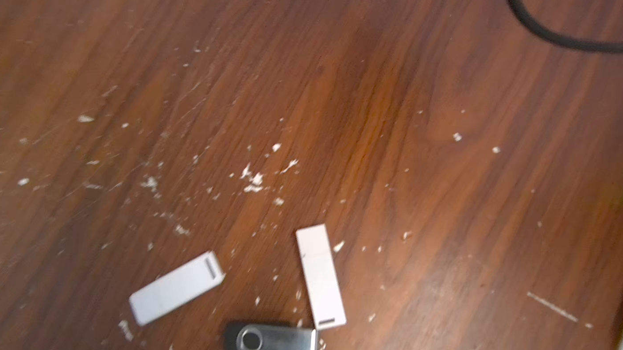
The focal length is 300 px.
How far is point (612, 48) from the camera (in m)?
0.198
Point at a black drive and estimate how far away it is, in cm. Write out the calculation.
Pixel: (274, 343)
Opposite edges: (224, 339), (317, 346)
Span in pixels = √((317 - 224)² + (346 - 339)²) = 93 px
Physical span ≈ 5.6 cm
Distance from the camera = focal length · physical span / span in pixels = 300 · 5.6 / 93 = 18.1 cm
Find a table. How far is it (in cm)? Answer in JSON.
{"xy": [412, 64], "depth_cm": 20.5}
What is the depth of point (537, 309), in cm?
17.6
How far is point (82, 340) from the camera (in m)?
0.188
